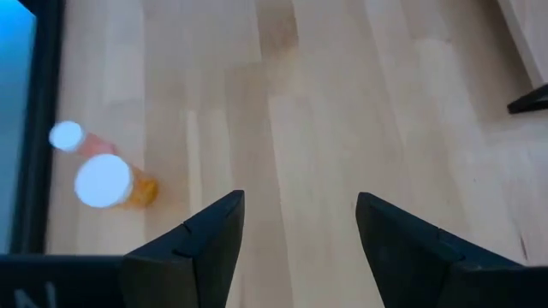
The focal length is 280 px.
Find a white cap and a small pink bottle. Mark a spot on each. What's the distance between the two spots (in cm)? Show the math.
White cap: at (104, 180), depth: about 22.7 cm
Small pink bottle: at (71, 139), depth: about 24.1 cm
Difference across the image: about 5.1 cm
Depth difference = 24.1 - 22.7 = 1.4 cm
Distance = sqrt(difference across the image^2 + depth difference^2) = sqrt(5.1^2 + 1.4^2) = 5.3 cm
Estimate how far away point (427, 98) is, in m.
0.32
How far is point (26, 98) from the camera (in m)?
0.30
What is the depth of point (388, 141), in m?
0.31
